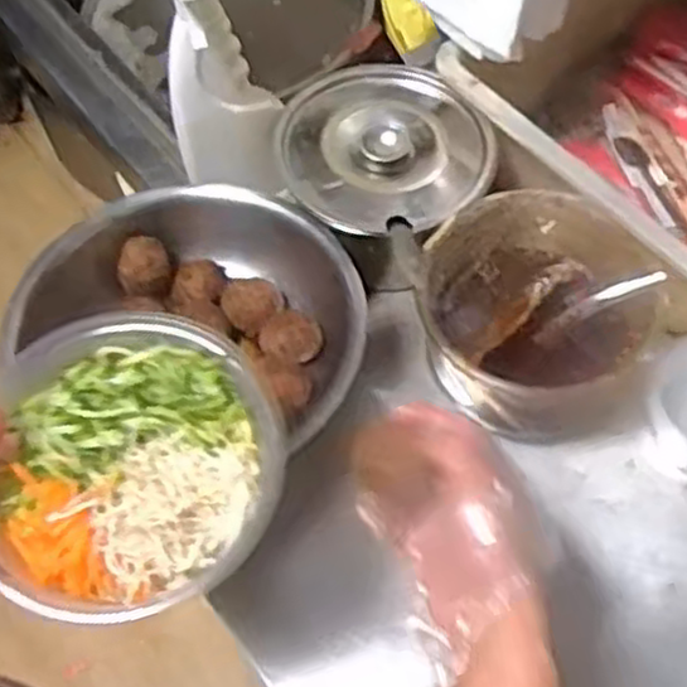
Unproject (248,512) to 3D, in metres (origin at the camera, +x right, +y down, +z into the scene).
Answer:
(-0.048, 0.086, 0.476)

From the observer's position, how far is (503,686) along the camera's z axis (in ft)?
1.415

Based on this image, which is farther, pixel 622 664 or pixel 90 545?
pixel 622 664

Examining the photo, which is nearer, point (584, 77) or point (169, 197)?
point (169, 197)

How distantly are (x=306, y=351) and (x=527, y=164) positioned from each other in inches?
9.02

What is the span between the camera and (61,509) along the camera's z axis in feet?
1.567

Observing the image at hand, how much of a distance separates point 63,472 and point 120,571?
0.063 m

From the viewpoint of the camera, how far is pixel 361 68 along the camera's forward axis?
2.569 ft

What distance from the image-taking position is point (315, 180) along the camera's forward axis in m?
0.740

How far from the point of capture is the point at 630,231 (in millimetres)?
684

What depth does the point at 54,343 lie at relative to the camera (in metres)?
0.521

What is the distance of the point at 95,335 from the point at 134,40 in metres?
0.742

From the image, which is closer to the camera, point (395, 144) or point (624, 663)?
point (624, 663)

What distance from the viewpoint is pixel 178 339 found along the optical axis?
1.714 feet

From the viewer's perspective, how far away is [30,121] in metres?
1.914

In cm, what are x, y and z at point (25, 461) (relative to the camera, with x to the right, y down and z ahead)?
(-16.8, 6.3, 49.7)

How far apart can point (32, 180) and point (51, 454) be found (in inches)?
61.68

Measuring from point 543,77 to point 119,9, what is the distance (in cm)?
60.3

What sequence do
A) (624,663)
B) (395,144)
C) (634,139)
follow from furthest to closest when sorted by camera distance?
(634,139)
(395,144)
(624,663)

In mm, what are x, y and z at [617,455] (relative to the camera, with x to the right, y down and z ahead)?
(207, 85, 694)

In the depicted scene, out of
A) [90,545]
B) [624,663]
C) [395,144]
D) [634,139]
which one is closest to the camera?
[90,545]

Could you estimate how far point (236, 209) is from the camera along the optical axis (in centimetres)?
75.2

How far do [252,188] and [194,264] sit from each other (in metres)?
0.081
